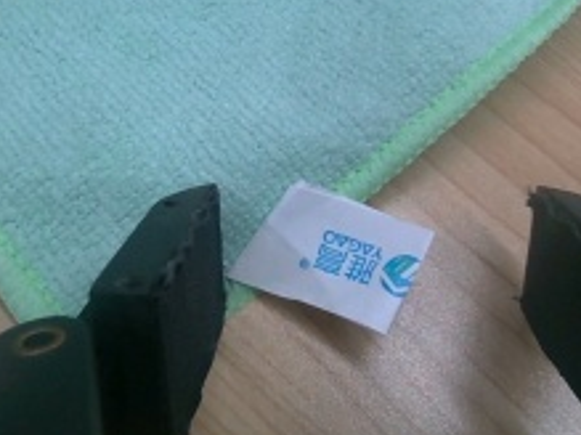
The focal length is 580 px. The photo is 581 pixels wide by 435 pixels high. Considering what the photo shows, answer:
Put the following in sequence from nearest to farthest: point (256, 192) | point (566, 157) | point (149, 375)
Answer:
1. point (149, 375)
2. point (256, 192)
3. point (566, 157)

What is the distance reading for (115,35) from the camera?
0.385 feet

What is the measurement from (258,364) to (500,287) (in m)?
0.048

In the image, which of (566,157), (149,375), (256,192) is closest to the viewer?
(149,375)

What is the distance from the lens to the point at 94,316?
6.7 cm

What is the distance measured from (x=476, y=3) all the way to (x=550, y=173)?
0.042m

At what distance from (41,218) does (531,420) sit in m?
0.092

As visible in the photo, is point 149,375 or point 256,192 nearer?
point 149,375

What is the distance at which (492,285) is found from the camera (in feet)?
0.360

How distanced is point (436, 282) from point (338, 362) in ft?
0.079

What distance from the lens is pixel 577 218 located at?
0.079 metres

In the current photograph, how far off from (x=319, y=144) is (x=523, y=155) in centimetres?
4.8

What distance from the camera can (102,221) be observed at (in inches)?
3.91

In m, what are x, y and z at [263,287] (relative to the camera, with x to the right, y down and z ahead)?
(-0.005, 0.013, 0.108)

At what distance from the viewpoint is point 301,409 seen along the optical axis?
0.337 feet

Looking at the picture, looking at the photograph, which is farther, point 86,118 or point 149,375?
point 86,118

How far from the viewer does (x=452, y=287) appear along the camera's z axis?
0.360 feet

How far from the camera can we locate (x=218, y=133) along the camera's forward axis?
4.10 inches

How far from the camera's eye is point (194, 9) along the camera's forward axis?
0.395ft

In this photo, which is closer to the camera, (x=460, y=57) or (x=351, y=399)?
(x=351, y=399)

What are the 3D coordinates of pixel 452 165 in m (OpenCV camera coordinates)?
(0.034, -0.011, 0.120)

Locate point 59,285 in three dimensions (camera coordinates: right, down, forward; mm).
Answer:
(-37, 11, 95)

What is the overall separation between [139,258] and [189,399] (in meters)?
0.019
